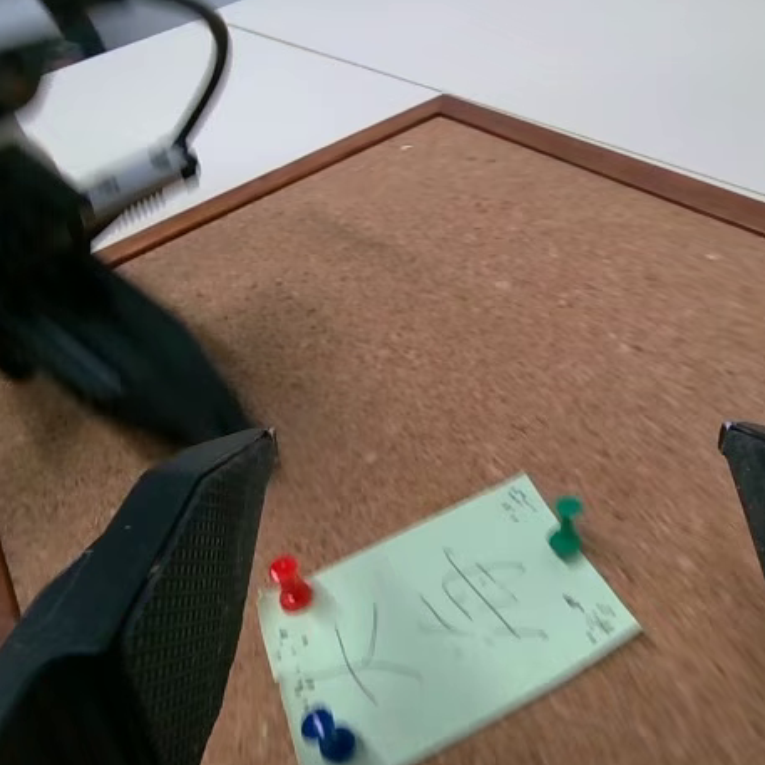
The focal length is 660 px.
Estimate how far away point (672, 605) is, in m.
0.144
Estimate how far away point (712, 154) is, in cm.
31.8
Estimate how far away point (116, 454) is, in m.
0.204
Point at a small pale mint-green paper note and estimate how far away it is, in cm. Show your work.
Pixel: (447, 631)
Endpoints: (285, 705), (589, 564)
Apparent size = √((589 - 285)² + (705 - 564)²) = 335 px
True size ≈ 7.4 cm
Distance = focal length · true size / apparent size = 660 · 7.4 / 335 = 14.6 cm
